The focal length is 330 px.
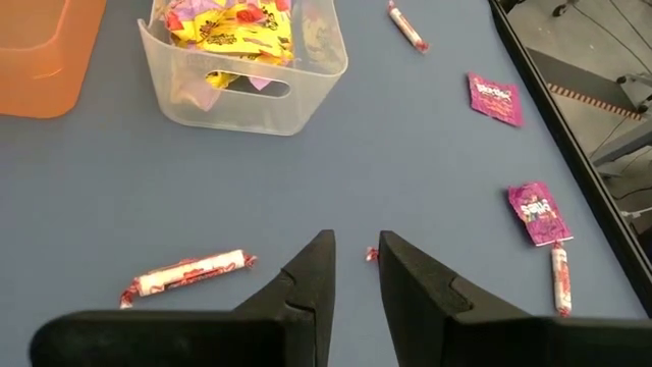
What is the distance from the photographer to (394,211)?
30.1 centimetres

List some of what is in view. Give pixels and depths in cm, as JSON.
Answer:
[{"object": "stick", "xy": [186, 274], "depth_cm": 20.5}]

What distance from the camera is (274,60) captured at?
0.283m

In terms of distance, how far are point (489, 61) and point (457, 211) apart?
0.310 metres

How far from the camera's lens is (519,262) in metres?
0.326

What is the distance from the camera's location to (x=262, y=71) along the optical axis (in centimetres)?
22.2

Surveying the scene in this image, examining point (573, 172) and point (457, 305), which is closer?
point (457, 305)

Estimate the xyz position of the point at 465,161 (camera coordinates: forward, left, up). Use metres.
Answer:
(0.373, -0.155, 0.026)

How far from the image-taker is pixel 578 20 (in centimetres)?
356.8

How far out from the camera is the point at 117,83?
0.867 feet

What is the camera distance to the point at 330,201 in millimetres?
282

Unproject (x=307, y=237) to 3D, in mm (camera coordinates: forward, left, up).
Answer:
(258, 16, -41)

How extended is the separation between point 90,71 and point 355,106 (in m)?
0.237

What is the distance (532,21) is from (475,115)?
3507mm

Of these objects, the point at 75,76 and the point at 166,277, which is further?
the point at 75,76

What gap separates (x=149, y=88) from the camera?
10.69 inches

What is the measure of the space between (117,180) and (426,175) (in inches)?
10.65

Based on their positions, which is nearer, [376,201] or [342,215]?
[342,215]
